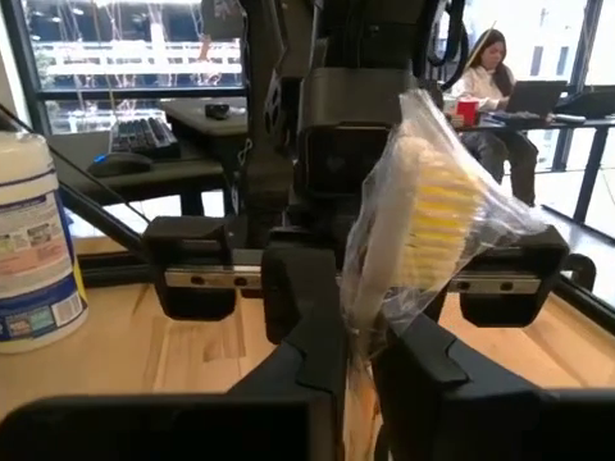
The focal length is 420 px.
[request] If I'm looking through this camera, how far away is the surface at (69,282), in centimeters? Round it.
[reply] 46
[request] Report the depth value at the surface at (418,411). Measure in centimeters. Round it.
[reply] 6
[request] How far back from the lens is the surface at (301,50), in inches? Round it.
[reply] 13
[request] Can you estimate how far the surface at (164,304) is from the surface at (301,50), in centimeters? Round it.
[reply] 22
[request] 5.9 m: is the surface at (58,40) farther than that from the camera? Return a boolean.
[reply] False
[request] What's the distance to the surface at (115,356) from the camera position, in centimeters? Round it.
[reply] 43
